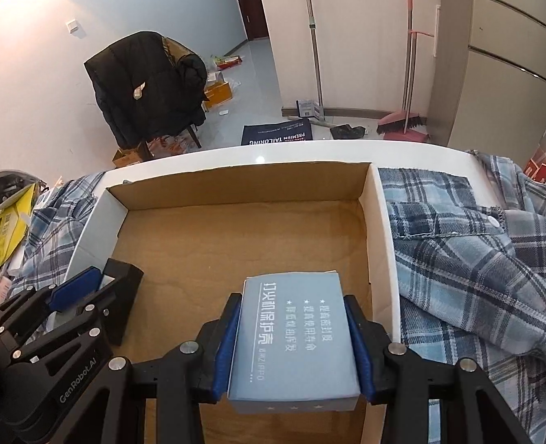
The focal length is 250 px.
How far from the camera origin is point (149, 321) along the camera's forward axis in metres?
0.16

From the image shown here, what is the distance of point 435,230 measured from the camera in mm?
147

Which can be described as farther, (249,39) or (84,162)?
(249,39)

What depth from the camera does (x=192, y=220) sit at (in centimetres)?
20.2

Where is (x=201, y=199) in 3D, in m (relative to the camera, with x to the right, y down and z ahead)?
(-0.059, -0.018, 0.201)

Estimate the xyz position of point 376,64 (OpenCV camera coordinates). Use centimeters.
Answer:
(54.9, -88.1, 109.5)

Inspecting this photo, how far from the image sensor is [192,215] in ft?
0.67

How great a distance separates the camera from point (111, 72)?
2.992ft

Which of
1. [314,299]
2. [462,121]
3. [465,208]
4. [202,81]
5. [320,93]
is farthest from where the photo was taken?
[320,93]

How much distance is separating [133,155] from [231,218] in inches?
64.63

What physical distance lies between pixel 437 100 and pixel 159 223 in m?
1.40

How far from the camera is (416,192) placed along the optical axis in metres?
0.18

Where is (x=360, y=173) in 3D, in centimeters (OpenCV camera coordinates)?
(5.7, -3.2, 15.5)

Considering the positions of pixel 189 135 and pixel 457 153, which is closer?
pixel 457 153

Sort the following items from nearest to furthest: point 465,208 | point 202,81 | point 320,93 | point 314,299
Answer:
point 314,299 < point 465,208 < point 202,81 < point 320,93

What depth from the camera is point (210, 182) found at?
185mm

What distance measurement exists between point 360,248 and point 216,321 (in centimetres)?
10.9

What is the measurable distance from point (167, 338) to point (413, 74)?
130.6cm

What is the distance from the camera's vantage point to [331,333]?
86 millimetres

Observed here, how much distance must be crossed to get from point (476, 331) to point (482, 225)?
0.08 meters

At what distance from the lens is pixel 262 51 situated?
2721mm

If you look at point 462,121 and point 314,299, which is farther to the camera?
point 462,121

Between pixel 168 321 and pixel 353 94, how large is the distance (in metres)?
1.53
